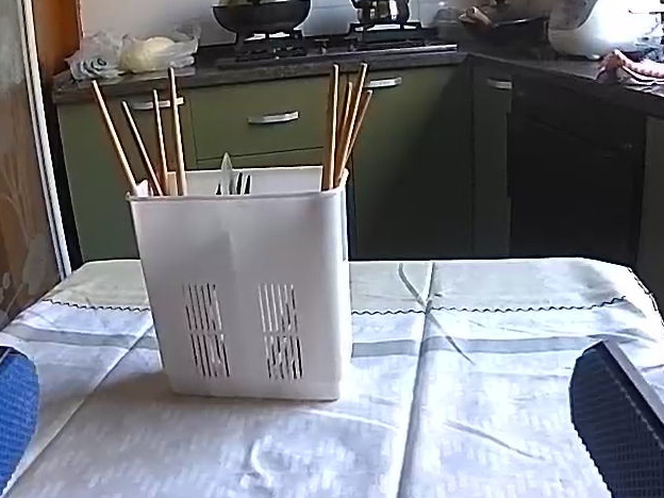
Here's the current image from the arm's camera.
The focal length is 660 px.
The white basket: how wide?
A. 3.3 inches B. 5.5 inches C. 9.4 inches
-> B. 5.5 inches
